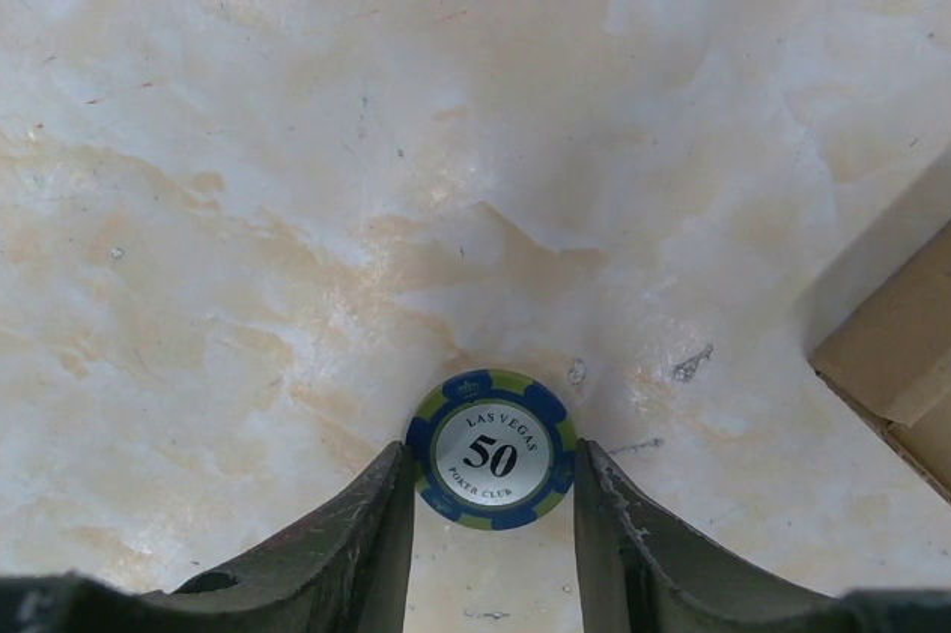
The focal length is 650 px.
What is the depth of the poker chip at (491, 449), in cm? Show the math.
Real span ≈ 3.8 cm
Endpoints: (491, 370), (491, 530)
Apparent span = 530 − 370 = 160 px
Distance from the camera = focal length × real span ÷ apparent span = 650 × 3.8 ÷ 160 = 15.4 cm
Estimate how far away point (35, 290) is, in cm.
14.1
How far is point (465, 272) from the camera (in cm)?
13.8
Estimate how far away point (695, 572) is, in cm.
7.7
